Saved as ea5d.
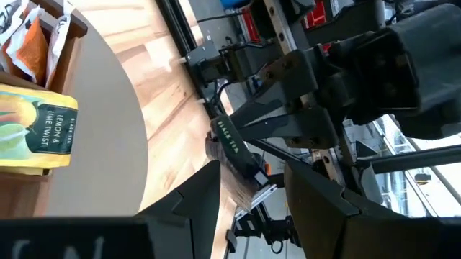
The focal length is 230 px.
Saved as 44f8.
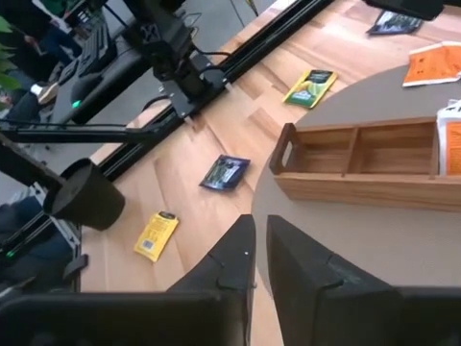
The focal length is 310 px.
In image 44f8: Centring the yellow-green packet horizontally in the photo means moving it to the left.
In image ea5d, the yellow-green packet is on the left.
